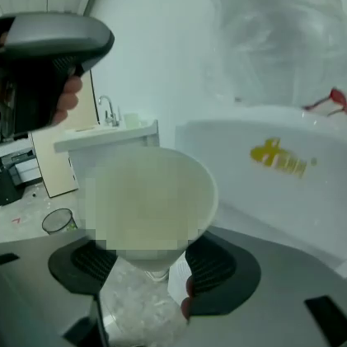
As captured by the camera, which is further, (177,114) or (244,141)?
(177,114)

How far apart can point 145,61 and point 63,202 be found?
5.255 feet

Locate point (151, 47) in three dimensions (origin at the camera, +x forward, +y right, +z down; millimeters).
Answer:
(434, -82, -623)

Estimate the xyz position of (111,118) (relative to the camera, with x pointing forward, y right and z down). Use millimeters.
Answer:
(839, -478, -435)

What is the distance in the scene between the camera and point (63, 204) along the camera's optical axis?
105.9 centimetres

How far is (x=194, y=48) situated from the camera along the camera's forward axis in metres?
0.329

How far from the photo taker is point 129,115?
56.3cm

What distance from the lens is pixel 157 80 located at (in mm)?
499

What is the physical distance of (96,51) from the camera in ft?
0.192

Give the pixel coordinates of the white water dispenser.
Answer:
(297, 168)

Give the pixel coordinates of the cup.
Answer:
[149,198]

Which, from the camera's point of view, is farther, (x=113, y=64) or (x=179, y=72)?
(x=113, y=64)

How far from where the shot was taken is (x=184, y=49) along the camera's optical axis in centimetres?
35.2

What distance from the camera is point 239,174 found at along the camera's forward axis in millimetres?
141

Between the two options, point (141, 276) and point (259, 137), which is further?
point (141, 276)

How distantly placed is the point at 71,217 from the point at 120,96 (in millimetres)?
965

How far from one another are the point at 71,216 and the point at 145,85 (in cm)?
95.6

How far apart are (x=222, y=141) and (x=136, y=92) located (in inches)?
28.47

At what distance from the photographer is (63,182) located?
1240 millimetres
